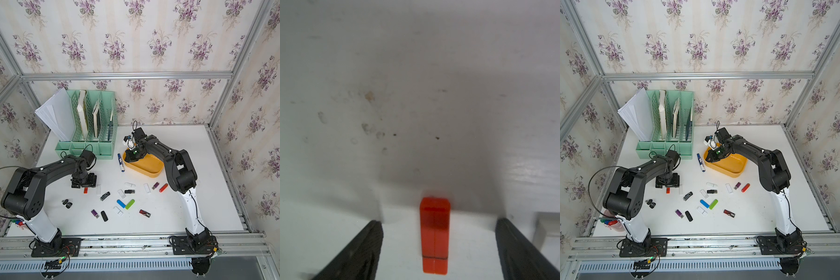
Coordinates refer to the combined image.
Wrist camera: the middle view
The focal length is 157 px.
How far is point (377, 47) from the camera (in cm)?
6.0
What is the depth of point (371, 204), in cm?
9.3
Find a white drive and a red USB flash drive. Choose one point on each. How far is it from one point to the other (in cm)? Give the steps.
White drive: at (556, 230), depth: about 8.4 cm
Red USB flash drive: at (434, 237), depth: about 9.2 cm
Gap across the image: about 6.6 cm
Depth gap = 9.2 - 8.4 = 0.8 cm
Total distance = sqrt(gap across the image^2 + depth gap^2) = sqrt(6.6^2 + 0.8^2) = 6.6 cm
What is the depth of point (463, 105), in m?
0.066
